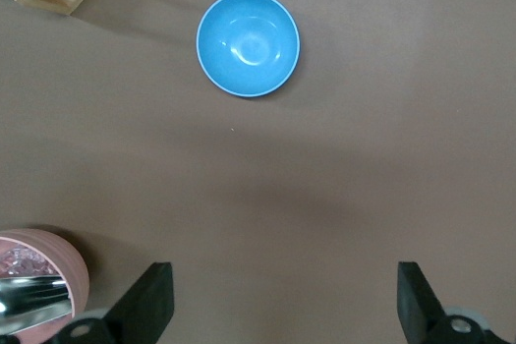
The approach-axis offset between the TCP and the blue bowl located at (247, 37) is 376mm.
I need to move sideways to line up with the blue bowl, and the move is 78mm left.
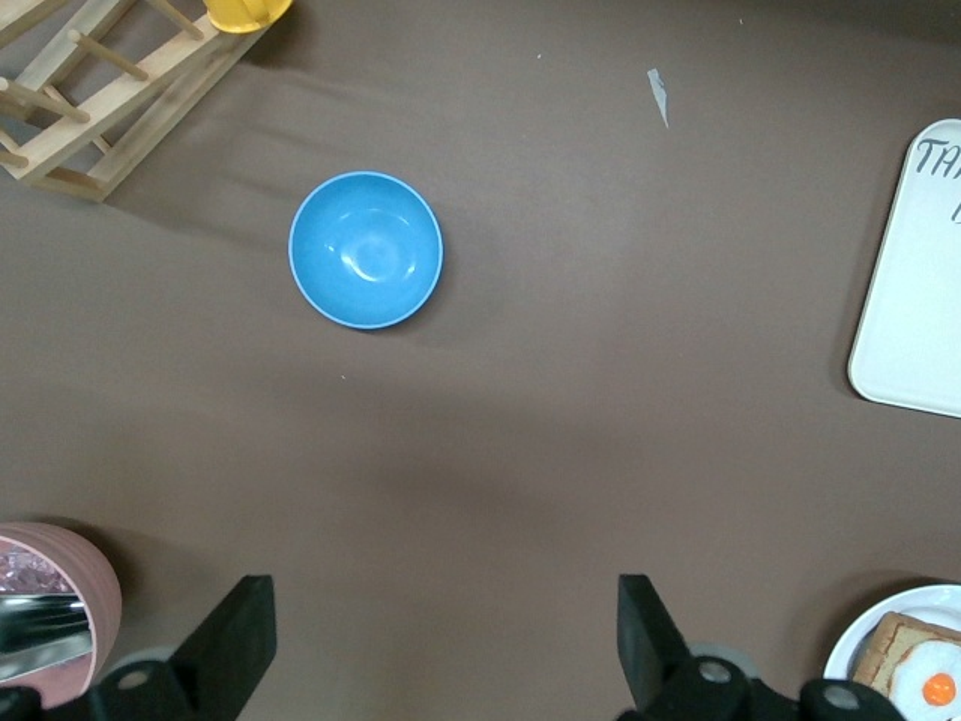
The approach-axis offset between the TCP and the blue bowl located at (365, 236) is 386mm.
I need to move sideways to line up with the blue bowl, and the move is 100mm left.
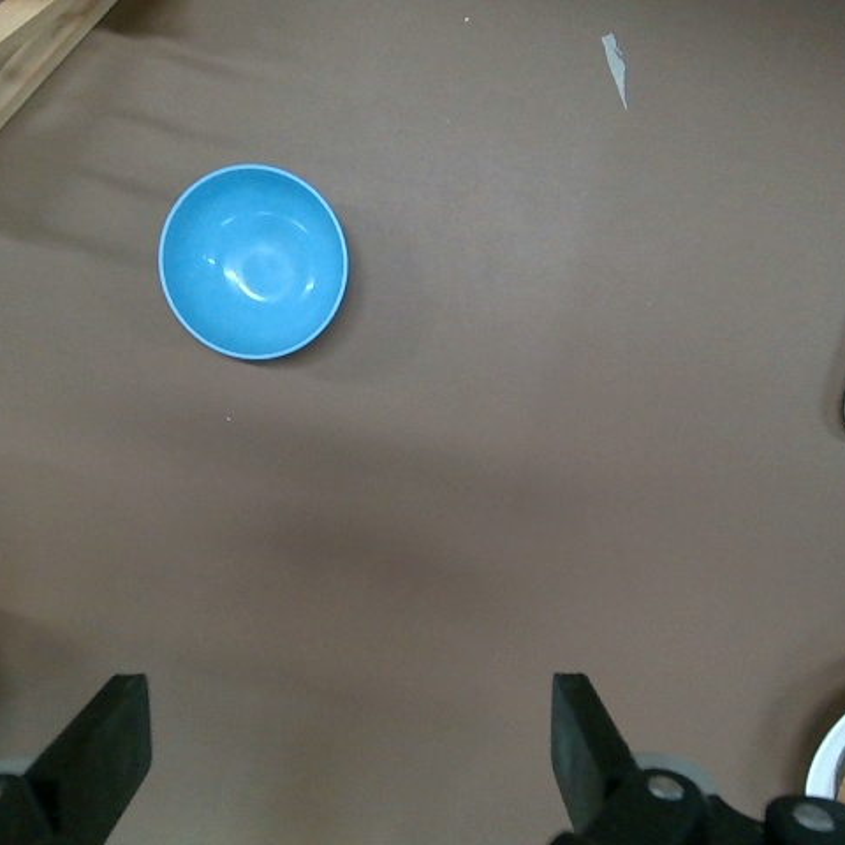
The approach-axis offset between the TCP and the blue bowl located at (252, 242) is 362mm.
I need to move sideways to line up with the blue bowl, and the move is 98mm left.
